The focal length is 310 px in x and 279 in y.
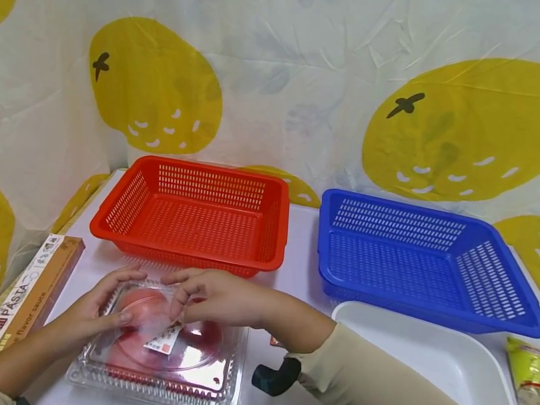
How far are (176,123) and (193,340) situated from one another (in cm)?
48.3

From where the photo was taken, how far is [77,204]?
0.650 metres

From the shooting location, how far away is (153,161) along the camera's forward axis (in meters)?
0.700

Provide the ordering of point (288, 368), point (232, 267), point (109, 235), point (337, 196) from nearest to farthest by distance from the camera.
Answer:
1. point (288, 368)
2. point (109, 235)
3. point (232, 267)
4. point (337, 196)

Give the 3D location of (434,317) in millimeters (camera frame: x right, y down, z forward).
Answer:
(264, 207, 571)

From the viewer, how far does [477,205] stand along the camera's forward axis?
0.737 meters

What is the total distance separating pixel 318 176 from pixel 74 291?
55.9cm

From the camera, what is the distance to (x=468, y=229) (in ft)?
2.387

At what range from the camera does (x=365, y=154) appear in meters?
0.674

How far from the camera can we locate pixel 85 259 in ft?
1.911

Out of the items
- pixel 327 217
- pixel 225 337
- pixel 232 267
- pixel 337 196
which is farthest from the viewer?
pixel 337 196

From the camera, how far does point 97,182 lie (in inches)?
28.49

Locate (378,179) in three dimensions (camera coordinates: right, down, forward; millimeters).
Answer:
(228, -56, 713)

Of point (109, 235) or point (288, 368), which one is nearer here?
point (288, 368)

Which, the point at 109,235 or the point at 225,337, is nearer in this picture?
the point at 225,337

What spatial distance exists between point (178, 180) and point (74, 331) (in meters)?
0.435

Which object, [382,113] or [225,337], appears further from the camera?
[382,113]

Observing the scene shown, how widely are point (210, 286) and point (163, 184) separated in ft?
1.338

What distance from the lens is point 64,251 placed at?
0.548m

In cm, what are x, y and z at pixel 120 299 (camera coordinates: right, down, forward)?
(-22.3, 16.2, 44.9)

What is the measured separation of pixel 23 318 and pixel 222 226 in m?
0.408

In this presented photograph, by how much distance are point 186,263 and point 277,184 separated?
27.1 centimetres

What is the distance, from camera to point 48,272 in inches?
20.09
